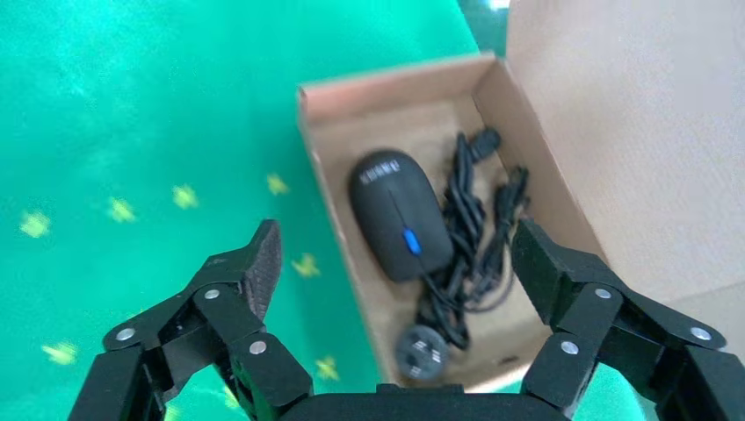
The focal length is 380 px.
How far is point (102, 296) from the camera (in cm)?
25.1
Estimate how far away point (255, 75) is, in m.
0.34
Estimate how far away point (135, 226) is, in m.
0.27
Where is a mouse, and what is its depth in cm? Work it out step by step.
Position in the image: (399, 215)
Edge pixels: (371, 153), (425, 275)
Apparent span = sqrt((425 - 371)^2 + (275 - 153)^2) = 133 px
Physical span: about 10.7 cm
Depth = focal length * physical span / apparent span = 380 * 10.7 / 133 = 30.6 cm
